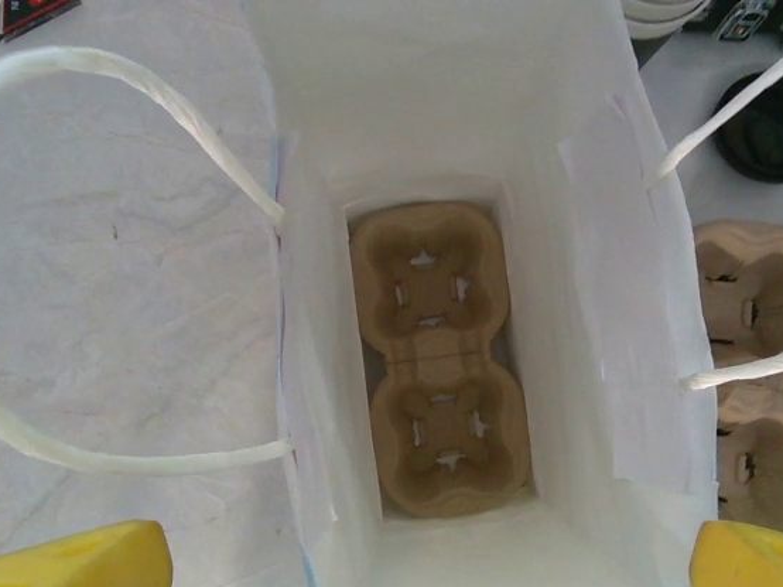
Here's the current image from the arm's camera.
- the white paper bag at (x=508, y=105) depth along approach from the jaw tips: 0.201m
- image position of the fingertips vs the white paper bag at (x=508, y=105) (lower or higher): Lower
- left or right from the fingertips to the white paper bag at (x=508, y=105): Right
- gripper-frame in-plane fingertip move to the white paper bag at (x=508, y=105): 0.037m right, 0.059m up
